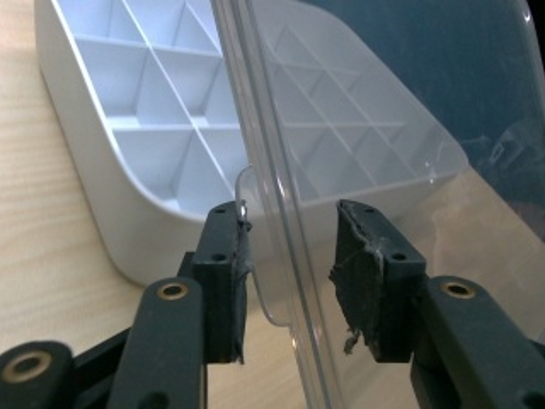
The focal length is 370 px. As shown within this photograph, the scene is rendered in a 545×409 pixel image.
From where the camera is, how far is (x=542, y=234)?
28.8 cm

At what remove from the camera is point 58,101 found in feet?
0.76

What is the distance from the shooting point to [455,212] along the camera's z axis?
0.23m

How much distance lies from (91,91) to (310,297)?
140 millimetres

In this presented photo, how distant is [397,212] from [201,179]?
4.38 inches

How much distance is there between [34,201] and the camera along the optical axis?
0.20m

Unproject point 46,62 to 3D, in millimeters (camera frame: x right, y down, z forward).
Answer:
(-149, -94, 238)

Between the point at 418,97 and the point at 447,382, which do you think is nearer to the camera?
the point at 447,382

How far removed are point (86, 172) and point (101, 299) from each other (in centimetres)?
7.0

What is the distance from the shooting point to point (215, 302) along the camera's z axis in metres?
0.07

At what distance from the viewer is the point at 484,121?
25.8cm

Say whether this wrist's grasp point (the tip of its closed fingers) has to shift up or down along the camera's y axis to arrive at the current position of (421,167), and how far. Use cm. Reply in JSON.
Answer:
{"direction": "up", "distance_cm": 2.9}

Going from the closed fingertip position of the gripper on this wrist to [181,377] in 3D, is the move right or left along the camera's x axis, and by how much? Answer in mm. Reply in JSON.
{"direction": "left", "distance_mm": 19}

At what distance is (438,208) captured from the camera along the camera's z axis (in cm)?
21.9

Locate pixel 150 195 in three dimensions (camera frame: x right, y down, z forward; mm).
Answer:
(-48, -4, 144)

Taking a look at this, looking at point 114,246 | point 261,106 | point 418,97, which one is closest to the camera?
point 261,106

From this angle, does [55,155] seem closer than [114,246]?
No

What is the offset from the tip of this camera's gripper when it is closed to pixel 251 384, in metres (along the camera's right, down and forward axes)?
(-0.018, 0.090, 0.086)

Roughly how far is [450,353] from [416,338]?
0.055 ft

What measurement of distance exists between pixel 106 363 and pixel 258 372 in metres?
0.16

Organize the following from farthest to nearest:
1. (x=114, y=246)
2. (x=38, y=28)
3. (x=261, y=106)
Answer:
(x=38, y=28), (x=114, y=246), (x=261, y=106)

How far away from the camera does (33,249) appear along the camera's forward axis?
186 mm

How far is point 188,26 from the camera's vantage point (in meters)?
0.32

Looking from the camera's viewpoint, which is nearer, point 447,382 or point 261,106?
point 447,382

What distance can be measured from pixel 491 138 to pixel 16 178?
0.31 m

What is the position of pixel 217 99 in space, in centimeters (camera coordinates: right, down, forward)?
(-4.5, -8.5, 29.9)

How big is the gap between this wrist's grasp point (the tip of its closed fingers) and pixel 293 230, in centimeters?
2.1
